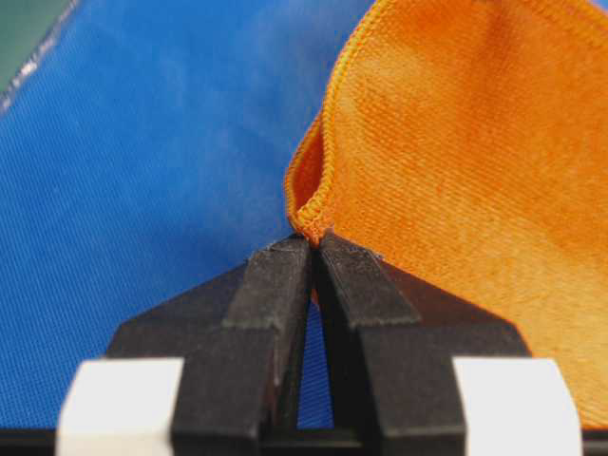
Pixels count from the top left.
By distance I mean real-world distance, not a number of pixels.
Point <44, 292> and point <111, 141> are 6.1 centimetres apart.
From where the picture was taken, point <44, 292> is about 20.8 centimetres away.
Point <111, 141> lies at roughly 22.9 centimetres from the camera.
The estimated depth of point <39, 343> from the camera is 20.2 centimetres.
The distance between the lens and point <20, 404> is 19.4 centimetres.
